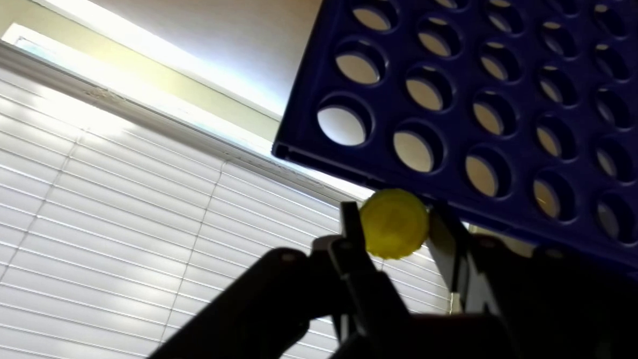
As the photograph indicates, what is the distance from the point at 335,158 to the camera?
15.5cm

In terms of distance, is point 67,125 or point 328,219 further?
point 328,219

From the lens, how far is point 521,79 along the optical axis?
0.625 feet

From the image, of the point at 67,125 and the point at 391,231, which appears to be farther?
the point at 67,125

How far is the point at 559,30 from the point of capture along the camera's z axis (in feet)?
0.708

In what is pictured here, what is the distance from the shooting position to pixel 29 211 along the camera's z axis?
49.4cm

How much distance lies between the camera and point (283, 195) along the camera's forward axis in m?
0.656

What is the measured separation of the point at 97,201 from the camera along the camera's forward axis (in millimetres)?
530

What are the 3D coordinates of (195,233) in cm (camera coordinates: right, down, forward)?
(-18.0, 7.8, 57.8)

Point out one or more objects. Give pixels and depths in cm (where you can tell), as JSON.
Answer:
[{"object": "upright blue rack", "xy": [456, 127]}, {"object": "yellow disc", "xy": [394, 223], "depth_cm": 15.1}]

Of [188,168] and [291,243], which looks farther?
[291,243]

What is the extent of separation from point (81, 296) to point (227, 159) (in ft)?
0.872

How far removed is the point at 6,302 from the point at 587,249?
572mm

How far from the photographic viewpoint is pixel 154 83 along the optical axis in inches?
24.99

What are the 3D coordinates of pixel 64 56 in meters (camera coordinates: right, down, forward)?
(-0.378, -0.183, 0.591)

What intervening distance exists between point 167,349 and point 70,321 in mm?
504

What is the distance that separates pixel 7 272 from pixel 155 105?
298 mm

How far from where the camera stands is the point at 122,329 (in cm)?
50.9
